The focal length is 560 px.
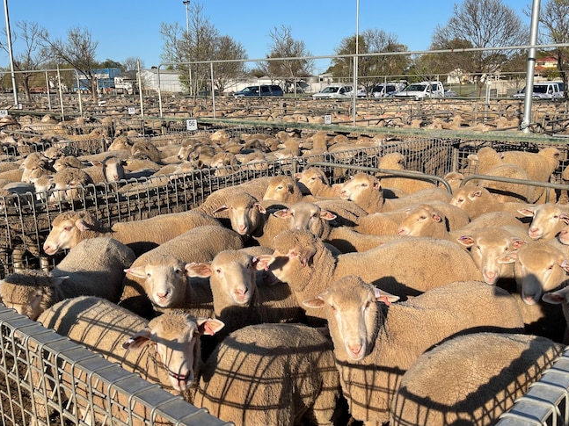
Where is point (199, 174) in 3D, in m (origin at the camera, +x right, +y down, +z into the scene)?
(-1.22, -0.56, 8.15)

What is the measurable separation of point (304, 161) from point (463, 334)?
230 inches

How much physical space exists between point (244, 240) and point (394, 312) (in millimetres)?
2995

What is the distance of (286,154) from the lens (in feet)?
37.3

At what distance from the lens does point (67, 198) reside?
6.96 m

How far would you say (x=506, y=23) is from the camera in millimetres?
37269

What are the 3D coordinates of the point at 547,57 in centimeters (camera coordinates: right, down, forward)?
(1739, -1030, 3631)

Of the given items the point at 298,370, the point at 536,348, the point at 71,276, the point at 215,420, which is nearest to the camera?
the point at 215,420

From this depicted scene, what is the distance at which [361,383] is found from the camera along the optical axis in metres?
3.51

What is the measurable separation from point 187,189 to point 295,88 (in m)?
12.1

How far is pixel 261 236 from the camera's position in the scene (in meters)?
6.45

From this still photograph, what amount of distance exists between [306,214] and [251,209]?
2.70ft

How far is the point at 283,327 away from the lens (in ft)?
12.0

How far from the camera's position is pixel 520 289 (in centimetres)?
432

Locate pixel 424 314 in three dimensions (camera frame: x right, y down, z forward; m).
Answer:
(0.92, 0.67, 3.65)

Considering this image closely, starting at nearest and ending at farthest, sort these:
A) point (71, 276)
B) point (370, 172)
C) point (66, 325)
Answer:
point (66, 325) → point (71, 276) → point (370, 172)

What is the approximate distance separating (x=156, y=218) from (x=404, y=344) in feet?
12.5

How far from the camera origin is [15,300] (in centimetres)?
427

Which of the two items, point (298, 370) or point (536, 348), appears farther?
point (298, 370)

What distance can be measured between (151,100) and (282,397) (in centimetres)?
3151

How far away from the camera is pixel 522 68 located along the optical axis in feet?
117

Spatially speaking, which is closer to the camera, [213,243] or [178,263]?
[178,263]

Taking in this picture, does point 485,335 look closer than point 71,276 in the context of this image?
Yes
